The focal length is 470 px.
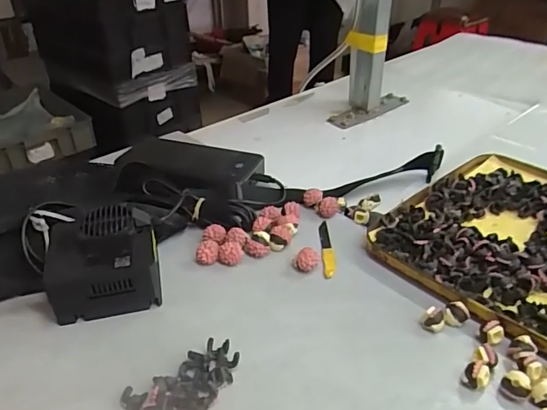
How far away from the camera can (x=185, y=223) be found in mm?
441

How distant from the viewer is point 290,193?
49.6 cm

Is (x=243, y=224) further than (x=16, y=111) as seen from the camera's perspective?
No

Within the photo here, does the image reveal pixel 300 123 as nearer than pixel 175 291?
No

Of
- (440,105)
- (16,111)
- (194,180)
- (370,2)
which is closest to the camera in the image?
(194,180)

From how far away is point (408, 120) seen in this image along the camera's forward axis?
71.6 centimetres

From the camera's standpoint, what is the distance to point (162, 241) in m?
0.435

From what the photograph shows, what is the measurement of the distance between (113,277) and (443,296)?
248 millimetres

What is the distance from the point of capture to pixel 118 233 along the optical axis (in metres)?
0.348

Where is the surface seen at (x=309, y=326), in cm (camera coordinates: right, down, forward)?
(2.7, 9.0, 34.6)

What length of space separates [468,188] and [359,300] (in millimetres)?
194

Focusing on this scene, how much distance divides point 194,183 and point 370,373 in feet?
0.844

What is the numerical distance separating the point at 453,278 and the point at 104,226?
0.274 metres

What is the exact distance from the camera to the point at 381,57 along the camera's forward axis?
0.670m

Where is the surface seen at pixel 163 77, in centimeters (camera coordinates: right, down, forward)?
(-44.2, -51.1, 187.8)

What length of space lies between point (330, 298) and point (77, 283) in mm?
190

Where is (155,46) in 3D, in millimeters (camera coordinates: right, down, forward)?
(-457, -615, 1813)

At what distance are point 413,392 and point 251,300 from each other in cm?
13.6

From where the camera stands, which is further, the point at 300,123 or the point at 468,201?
the point at 300,123

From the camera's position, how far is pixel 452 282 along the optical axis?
372 mm

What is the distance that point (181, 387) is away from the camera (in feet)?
0.975

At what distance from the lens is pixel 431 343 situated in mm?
335

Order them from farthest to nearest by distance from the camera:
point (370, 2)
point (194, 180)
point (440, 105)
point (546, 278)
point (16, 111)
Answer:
point (16, 111)
point (440, 105)
point (370, 2)
point (194, 180)
point (546, 278)
